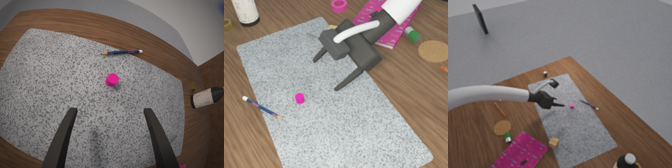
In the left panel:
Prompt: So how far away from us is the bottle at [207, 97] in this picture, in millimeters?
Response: Around 212mm

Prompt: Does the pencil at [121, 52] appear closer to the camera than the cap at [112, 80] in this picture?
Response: No

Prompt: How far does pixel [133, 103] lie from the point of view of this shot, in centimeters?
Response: Around 18.8cm

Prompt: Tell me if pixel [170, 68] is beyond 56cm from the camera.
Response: No

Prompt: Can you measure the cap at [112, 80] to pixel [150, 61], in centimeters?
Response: Around 15.7cm

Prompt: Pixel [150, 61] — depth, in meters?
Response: Around 0.256m

